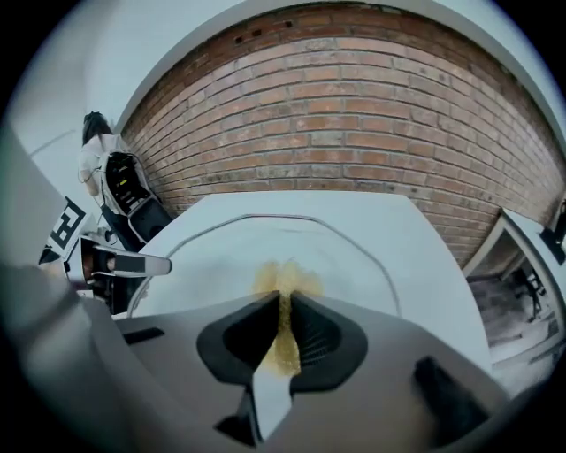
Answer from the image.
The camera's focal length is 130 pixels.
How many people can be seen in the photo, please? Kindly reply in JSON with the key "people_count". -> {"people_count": 1}
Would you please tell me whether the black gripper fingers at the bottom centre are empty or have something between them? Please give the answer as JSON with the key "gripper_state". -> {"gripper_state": "something yellowish is between the fingers"}
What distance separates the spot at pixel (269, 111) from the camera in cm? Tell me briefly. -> Close to 41.8 centimeters.
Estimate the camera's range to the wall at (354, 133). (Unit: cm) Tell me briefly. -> Roughly 38.9 centimeters from the viewpoint.
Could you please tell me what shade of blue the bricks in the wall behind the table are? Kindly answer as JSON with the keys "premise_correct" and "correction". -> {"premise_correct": false, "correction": "The bricks are not blue; they are reddish-brown."}
